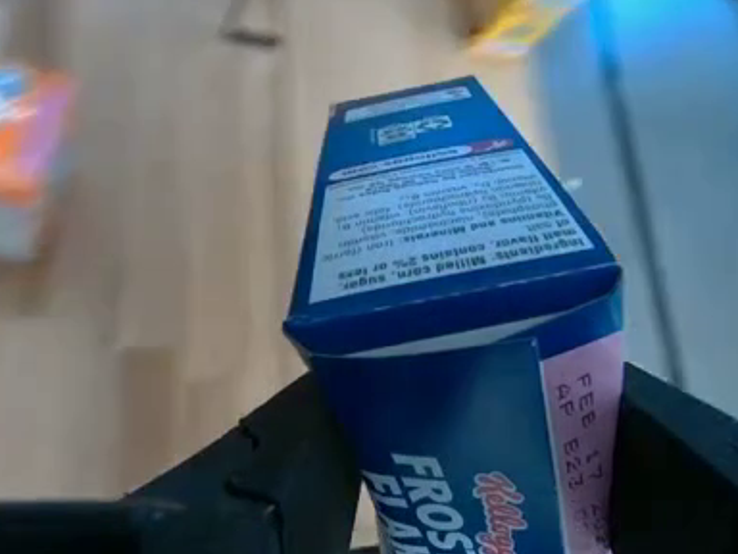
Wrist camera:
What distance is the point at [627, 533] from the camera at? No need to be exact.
~8 cm
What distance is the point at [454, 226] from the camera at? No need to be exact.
~9 cm
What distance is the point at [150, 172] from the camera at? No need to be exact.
~48 cm
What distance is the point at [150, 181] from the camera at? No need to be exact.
~47 cm
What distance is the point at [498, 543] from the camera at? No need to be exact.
~9 cm
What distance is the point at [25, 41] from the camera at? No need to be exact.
~47 cm
